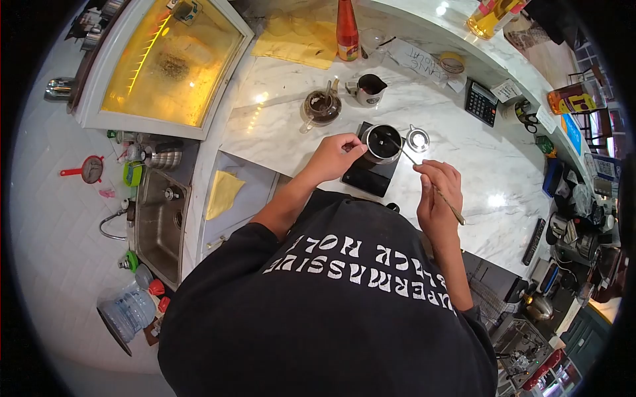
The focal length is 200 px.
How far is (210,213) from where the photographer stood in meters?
0.700

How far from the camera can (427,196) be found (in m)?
0.271

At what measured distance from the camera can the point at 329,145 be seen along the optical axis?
382 mm

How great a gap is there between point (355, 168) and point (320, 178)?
0.206 metres

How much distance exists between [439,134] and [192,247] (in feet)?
3.213

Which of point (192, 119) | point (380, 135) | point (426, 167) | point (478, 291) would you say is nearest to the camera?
point (426, 167)

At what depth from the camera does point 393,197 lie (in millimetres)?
561

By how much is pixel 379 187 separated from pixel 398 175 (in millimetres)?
72

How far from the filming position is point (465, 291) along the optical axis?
11.67 inches

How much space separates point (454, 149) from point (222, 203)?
847 millimetres

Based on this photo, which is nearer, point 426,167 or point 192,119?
point 426,167

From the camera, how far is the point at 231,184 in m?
0.742

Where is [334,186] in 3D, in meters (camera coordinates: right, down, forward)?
(0.035, -0.057, 0.589)

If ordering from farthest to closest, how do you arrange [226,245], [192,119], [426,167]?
1. [192,119]
2. [226,245]
3. [426,167]

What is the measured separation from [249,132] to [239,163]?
0.760 feet

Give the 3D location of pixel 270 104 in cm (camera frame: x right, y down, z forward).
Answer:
(-16.4, -32.0, 57.0)

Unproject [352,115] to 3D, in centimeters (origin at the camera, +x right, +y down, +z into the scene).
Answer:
(8.6, -26.2, 54.7)

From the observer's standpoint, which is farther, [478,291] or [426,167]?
[478,291]

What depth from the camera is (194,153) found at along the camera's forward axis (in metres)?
0.604

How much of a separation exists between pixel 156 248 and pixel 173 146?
2.281 ft

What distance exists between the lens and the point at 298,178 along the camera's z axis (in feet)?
1.257

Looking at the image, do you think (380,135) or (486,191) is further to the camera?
(486,191)

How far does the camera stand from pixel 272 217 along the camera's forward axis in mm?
379
